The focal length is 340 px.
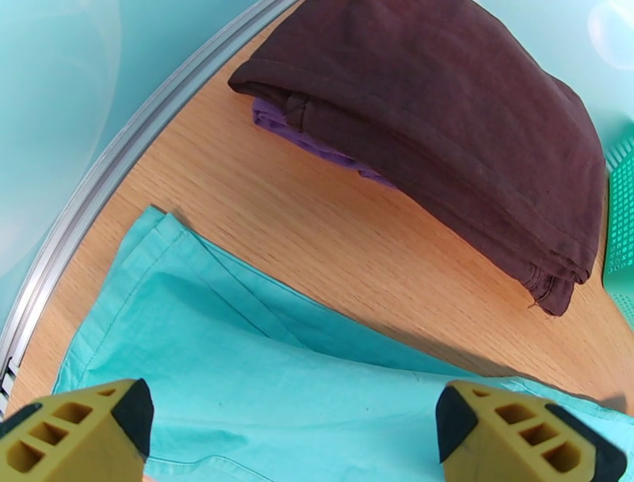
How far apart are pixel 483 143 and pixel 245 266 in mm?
192

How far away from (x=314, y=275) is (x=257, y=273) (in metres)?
0.039

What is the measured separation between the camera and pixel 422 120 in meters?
0.201

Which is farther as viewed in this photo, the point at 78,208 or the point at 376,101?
the point at 78,208

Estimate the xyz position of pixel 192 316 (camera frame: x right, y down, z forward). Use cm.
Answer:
(-6.9, 4.9, 21.0)

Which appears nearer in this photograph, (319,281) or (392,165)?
(392,165)

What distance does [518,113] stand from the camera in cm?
21.3

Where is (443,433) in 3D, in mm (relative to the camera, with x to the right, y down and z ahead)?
(44, 57, 79)

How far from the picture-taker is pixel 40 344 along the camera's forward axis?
0.193m

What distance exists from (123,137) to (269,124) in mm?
153

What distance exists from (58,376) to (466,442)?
264 millimetres

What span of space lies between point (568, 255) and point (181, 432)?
322mm

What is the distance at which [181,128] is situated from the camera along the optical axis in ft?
0.774

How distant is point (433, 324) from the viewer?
236 millimetres

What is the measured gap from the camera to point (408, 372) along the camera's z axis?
0.732 feet

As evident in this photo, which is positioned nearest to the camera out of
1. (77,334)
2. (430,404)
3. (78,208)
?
(77,334)

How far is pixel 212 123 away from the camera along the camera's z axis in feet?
0.786

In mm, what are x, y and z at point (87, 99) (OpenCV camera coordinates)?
(-172, -118, 212)

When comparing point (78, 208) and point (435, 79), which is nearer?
point (435, 79)

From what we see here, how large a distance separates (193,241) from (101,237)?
74 millimetres

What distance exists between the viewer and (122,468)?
0.205 feet

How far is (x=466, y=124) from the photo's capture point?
207mm

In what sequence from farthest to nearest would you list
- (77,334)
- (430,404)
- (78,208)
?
(78,208), (430,404), (77,334)
